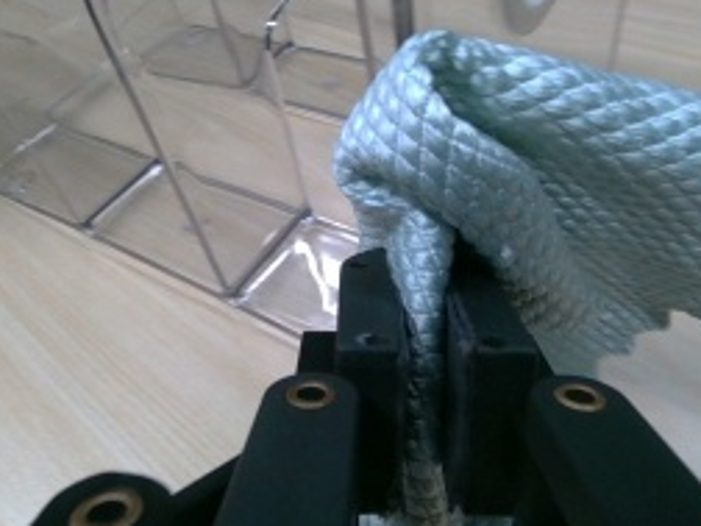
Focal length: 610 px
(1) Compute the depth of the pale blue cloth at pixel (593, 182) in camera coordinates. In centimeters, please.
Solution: Somewhere near 8.7 centimetres.
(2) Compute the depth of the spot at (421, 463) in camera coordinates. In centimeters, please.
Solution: Somewhere near 8.4 centimetres.
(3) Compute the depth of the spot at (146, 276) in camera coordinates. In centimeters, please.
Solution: Somewhere near 22.7 centimetres.
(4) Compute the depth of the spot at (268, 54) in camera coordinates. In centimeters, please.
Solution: Somewhere near 31.4 centimetres.
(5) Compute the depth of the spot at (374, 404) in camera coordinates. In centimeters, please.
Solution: Somewhere near 7.5 centimetres.
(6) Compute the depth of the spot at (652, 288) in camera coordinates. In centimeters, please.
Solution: Somewhere near 9.9 centimetres.
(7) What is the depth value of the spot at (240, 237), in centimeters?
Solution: It's roughly 23.2 centimetres from the lens.
